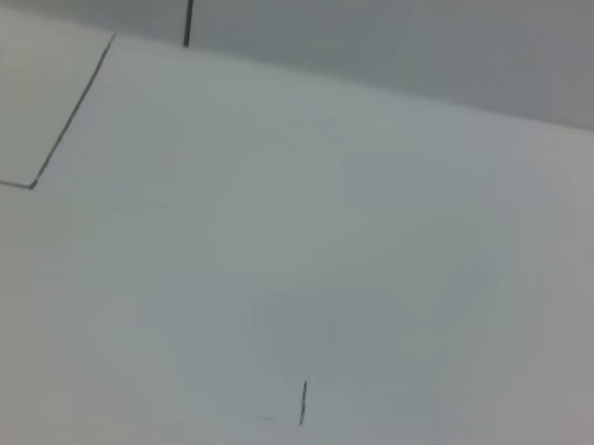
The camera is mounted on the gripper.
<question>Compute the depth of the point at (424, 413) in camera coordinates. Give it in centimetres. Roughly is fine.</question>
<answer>Around 49 cm.</answer>
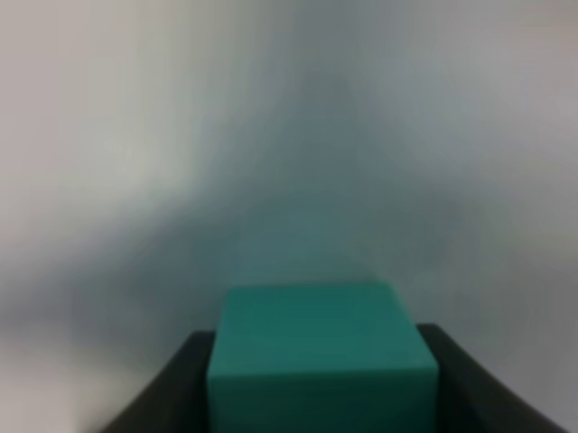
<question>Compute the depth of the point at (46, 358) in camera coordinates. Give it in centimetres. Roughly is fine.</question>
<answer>Around 13 cm.</answer>
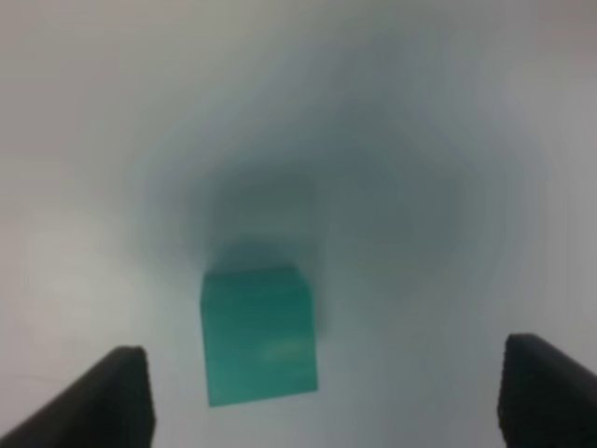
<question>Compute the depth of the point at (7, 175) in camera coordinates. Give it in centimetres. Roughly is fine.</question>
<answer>Around 22 cm.</answer>
